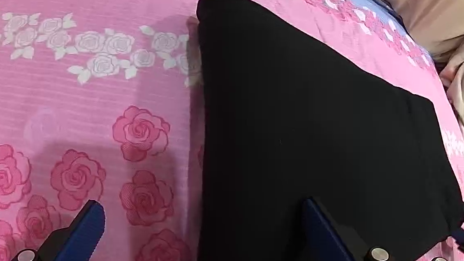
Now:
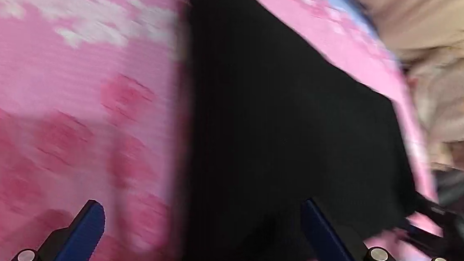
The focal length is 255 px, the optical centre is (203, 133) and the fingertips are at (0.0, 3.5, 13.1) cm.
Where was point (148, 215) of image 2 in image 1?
[165, 252]
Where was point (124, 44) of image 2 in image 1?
[136, 75]
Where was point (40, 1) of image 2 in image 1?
[50, 40]
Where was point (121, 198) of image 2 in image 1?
[137, 235]
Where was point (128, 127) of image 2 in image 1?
[142, 161]
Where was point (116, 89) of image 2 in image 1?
[128, 122]
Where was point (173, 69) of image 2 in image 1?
[187, 96]
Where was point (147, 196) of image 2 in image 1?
[164, 233]
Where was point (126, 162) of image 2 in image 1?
[141, 198]
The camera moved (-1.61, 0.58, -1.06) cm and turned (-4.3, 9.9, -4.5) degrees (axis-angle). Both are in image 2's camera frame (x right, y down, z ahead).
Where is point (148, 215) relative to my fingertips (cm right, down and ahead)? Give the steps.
In image 1: (165, 252)
Lens distortion: large, but it has little effect on this depth
Without the rotation = (165, 252) rotated by (4.3, -9.9, 4.5) degrees = (112, 229)
Disparity in x = 112 − 148 = -36 px
Pixels from centre = 112 − 203 = -91 px
Depth = (focal length × move right − pixels from centre × move ahead) / disparity = (255 × (-1.61) − (-91) × (-1.06)) / (-36) = (-410.55 − 96.46) / (-36) = -507.01 / (-36) = 14.1 cm
Right of the camera ≈ -3.2 cm
Down from the camera ≈ 4.8 cm
Offset = (right, down, depth) − fingertips = (-3.2, 4.8, 14.1) − (0.0, 3.5, 13.1) = (-3.2, 1.3, 1.0) cm
Between the fingers? maybe
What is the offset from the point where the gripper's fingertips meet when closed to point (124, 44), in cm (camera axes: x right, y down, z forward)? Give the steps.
In image 1: (136, 75)
Lens distortion: too large to triangulate
Depth ≈ 17.3 cm
Right of the camera ≈ -5.8 cm
Down from the camera ≈ -6.5 cm
Offset = (right, down, depth) − fingertips = (-5.8, -6.5, 17.3) − (0.0, 3.5, 13.1) = (-5.8, -10.0, 4.2) cm
Between the fingers? no
